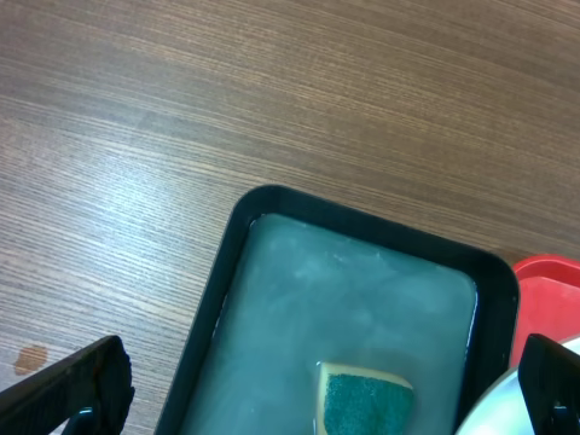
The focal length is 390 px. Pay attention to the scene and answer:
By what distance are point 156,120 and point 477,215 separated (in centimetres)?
25.2

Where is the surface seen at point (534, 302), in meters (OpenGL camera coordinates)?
(0.179, -0.062, -0.269)

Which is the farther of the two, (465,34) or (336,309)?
(465,34)

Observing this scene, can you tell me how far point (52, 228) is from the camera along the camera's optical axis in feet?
0.906

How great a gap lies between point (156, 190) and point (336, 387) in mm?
179

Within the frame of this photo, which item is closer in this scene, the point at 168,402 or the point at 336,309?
the point at 168,402

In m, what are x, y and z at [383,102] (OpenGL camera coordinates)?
(0.075, 0.093, -0.309)

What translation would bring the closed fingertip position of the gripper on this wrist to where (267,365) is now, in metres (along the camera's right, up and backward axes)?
(-0.022, -0.062, -0.162)

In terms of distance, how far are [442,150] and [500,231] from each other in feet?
0.252

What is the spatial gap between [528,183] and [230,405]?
0.275 metres

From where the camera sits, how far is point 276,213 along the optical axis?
0.277 metres

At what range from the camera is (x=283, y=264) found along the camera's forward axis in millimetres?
272

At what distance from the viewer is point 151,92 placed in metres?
0.304

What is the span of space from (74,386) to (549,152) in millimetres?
350

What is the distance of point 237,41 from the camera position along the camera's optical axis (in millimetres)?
317

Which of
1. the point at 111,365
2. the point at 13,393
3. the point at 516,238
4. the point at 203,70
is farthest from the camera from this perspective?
the point at 203,70

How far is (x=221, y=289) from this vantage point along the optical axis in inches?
10.00

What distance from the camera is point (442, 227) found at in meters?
0.285

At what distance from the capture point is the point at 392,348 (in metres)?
0.261

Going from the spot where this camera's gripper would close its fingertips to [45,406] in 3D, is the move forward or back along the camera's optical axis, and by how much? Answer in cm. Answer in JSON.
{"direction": "back", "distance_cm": 2.3}

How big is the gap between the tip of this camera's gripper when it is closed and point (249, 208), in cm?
16.8

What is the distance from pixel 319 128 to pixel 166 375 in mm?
202

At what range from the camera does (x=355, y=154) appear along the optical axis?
29.7 cm

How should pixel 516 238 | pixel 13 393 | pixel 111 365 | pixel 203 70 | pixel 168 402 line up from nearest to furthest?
pixel 13 393, pixel 111 365, pixel 168 402, pixel 516 238, pixel 203 70

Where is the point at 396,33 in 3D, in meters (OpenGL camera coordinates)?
(0.091, 0.156, -0.325)

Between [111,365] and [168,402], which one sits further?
[168,402]

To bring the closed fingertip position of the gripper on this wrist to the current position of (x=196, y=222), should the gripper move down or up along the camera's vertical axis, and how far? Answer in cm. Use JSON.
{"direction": "up", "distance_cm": 3.0}
